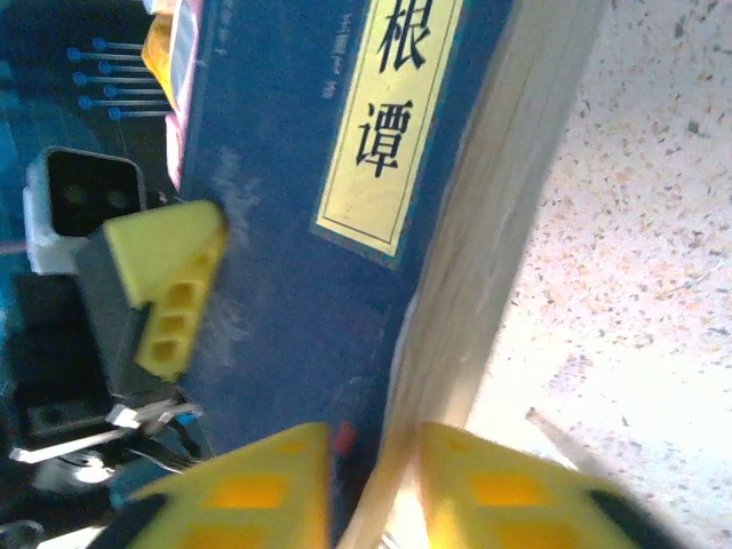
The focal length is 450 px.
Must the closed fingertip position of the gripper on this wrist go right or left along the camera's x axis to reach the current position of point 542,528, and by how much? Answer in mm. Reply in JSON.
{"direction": "right", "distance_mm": 22}

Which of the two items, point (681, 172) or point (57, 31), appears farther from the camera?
point (57, 31)

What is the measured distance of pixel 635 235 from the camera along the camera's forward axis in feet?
0.545

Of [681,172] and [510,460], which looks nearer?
[510,460]

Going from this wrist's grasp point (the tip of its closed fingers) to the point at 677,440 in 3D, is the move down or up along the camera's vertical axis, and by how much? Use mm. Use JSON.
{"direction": "down", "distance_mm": 27}

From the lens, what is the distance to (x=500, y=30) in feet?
0.255

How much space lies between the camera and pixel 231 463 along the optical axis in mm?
73

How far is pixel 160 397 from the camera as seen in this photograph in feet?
0.538

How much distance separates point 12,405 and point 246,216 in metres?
0.109

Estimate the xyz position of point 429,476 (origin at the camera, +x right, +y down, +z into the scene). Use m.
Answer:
(0.012, 0.037, 0.083)

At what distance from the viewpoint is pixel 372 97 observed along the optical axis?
0.100m

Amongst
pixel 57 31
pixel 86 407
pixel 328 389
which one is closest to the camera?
pixel 328 389

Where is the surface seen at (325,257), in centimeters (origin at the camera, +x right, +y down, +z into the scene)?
(-1.0, -0.5, 11.1)

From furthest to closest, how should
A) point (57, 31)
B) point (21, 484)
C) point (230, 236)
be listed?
point (57, 31), point (21, 484), point (230, 236)

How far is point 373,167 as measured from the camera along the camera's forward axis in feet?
0.325

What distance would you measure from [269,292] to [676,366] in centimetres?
14.9

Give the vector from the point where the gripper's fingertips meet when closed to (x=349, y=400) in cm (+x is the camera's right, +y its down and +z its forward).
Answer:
(-0.6, -0.6, 1.1)

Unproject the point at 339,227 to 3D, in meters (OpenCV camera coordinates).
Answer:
(-0.007, -0.012, 0.107)

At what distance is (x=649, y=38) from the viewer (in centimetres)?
15.0

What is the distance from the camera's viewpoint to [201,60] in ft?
0.513

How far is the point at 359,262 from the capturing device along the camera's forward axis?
4.00 inches

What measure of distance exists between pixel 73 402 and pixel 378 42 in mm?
163

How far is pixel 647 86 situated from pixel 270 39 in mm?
127

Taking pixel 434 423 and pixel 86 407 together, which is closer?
pixel 434 423

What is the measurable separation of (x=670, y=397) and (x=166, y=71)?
59.2cm

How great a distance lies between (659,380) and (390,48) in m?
0.157

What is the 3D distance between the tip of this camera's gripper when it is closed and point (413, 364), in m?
0.019
